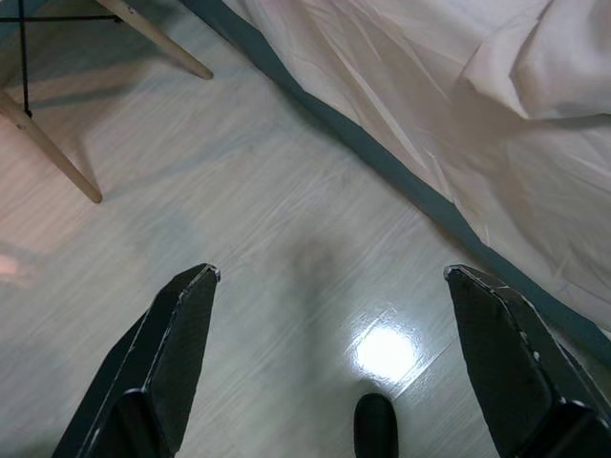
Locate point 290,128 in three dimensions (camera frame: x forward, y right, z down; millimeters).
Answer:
(775, -30, -202)

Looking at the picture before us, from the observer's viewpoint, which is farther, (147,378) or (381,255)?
(381,255)

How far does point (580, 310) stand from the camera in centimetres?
40.1

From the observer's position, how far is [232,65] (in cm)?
83.8

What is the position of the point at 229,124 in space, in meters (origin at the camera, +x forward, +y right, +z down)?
(0.804, -0.157, -0.218)

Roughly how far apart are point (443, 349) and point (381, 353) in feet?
0.331

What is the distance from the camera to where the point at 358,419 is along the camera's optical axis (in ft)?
2.009

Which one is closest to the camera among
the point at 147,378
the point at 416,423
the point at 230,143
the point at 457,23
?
the point at 147,378

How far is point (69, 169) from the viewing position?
732mm

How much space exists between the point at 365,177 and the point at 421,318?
0.267 meters

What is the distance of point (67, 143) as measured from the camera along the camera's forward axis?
0.861 m

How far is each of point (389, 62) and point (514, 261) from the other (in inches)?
10.37

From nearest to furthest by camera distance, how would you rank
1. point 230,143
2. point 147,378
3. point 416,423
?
point 147,378
point 416,423
point 230,143

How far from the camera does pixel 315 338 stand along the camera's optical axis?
2.215 feet

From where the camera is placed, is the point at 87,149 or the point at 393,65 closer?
the point at 393,65

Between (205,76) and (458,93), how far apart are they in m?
0.648

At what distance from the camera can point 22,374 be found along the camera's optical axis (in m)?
0.756

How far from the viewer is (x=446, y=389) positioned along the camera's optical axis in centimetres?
62.7

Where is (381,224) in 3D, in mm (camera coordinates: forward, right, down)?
(695, 134, -10)

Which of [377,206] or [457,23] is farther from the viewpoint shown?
[377,206]

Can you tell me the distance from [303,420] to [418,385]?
200 millimetres

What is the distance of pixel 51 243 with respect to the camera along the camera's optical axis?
2.652 feet

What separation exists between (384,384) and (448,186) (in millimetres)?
358
